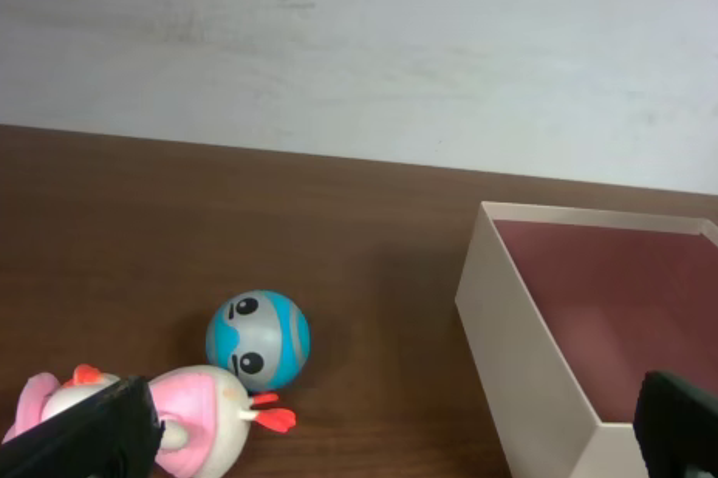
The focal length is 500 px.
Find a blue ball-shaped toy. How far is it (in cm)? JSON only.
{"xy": [257, 344], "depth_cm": 27.0}
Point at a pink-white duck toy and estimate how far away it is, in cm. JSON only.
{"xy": [203, 401], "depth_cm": 23.3}
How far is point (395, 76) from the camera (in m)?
0.58
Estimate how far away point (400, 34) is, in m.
0.56
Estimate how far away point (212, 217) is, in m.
0.46
